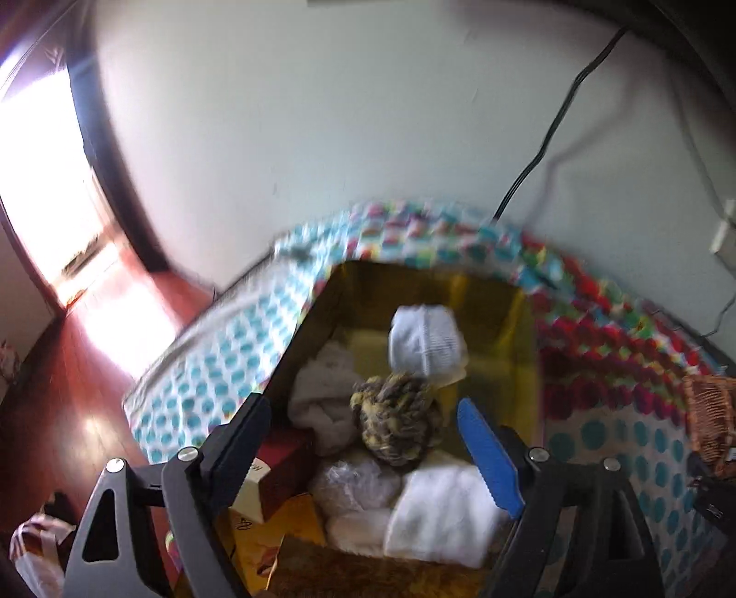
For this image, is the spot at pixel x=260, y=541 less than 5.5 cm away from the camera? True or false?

False

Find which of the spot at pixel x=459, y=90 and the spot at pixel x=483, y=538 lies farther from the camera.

The spot at pixel x=459, y=90

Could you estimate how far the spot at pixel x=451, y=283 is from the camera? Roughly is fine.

22 cm

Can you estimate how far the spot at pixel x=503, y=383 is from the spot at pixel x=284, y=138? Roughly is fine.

49 cm

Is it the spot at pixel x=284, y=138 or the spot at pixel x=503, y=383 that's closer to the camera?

The spot at pixel x=503, y=383

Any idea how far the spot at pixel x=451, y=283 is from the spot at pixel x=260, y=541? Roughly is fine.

22 cm

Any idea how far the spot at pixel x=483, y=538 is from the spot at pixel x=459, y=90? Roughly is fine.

39 cm

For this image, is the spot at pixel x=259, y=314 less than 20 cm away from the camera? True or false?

False

